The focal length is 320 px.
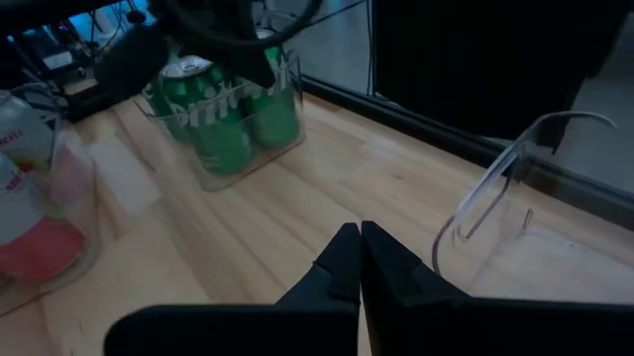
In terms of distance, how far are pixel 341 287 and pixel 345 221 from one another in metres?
0.241

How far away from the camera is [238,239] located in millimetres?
305

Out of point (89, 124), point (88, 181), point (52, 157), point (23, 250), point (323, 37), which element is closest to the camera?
point (23, 250)

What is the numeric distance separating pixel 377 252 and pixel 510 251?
0.226 m

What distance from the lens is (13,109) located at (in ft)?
1.047

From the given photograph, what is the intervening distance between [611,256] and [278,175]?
0.987 ft

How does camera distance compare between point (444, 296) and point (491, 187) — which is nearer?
point (444, 296)

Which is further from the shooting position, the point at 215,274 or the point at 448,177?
the point at 448,177

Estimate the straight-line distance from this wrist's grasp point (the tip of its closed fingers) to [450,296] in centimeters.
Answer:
5.4

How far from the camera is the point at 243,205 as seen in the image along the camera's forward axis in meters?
0.337

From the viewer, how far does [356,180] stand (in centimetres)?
34.0

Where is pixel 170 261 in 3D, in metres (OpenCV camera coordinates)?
(-0.141, 0.076, 0.298)

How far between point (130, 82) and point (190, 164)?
164 millimetres

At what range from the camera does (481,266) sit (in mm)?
250

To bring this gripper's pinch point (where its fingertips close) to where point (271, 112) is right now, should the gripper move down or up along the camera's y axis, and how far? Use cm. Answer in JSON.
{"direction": "up", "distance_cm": 9.0}

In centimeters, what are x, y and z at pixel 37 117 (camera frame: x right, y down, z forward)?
(-30.7, -6.8, 34.3)

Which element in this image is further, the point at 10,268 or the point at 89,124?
the point at 89,124

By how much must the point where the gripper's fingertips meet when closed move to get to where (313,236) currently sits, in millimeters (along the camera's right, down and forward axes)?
(-19, 34, 185)

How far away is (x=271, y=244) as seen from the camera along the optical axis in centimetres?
29.5

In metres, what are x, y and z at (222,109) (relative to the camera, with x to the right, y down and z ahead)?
(-0.097, -0.068, 0.310)

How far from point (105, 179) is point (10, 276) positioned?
0.502 feet

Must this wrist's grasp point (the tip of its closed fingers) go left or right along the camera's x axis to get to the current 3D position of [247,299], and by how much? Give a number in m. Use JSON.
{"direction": "left", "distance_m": 0.071}

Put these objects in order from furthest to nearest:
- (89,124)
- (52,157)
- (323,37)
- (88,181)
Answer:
(323,37) > (89,124) > (88,181) > (52,157)

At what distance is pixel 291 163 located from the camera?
0.376 m

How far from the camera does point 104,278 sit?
0.294 m

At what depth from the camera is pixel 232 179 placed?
36.4cm

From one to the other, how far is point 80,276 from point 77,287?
0.012 metres
